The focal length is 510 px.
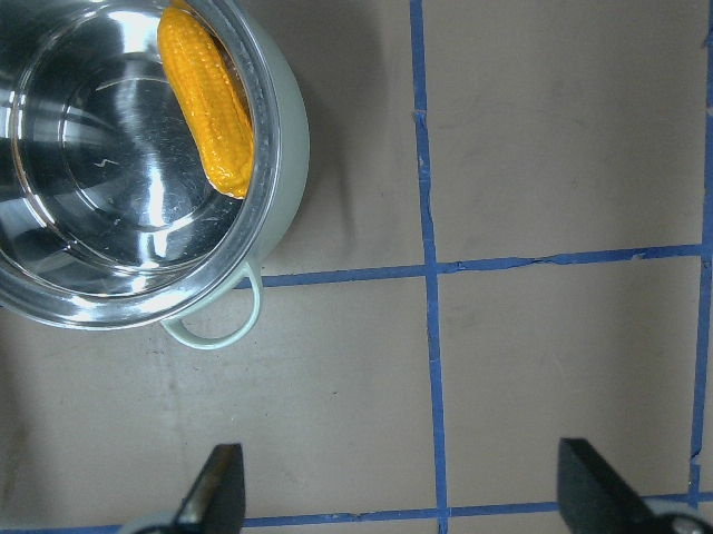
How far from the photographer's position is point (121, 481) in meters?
0.494

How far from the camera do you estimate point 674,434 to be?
1.540ft

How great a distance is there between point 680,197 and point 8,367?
61.7cm

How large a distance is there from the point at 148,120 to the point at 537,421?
16.60 inches

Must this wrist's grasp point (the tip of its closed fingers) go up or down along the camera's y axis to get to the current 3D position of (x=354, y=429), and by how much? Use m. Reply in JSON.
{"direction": "down", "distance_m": 0.094}

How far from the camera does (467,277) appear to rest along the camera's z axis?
0.448 meters

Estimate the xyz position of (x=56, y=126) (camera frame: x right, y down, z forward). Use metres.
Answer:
(-0.235, -0.105, 0.393)

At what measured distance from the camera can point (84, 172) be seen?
407mm

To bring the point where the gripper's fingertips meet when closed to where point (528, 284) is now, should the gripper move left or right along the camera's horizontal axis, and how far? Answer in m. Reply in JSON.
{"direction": "right", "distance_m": 0.133}

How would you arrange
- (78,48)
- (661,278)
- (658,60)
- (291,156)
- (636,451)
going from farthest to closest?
(636,451) → (661,278) → (658,60) → (78,48) → (291,156)

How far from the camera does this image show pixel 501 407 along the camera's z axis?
46.9 cm

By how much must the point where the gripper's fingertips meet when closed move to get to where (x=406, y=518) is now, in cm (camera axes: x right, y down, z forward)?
(3.0, 18.5, 33.2)

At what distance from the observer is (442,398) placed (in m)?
0.469

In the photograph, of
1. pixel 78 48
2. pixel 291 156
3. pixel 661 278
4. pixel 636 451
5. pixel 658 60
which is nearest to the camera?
pixel 291 156

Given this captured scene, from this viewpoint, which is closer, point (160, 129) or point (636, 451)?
point (160, 129)

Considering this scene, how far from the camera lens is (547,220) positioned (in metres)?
0.437

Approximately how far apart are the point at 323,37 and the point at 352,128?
0.075m

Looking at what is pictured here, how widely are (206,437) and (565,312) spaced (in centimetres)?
34.7

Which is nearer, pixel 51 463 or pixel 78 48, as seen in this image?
pixel 78 48

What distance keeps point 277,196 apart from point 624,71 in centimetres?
30.3

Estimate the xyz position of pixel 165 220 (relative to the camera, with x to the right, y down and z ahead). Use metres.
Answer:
(-0.158, -0.034, 0.412)

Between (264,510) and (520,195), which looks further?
(264,510)

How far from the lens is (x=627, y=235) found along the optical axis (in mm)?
438

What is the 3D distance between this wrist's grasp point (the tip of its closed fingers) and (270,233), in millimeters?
202

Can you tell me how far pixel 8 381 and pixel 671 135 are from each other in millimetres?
626

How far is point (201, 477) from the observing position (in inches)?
4.91

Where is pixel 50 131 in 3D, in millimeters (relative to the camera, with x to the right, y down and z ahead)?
(-239, -101, 391)
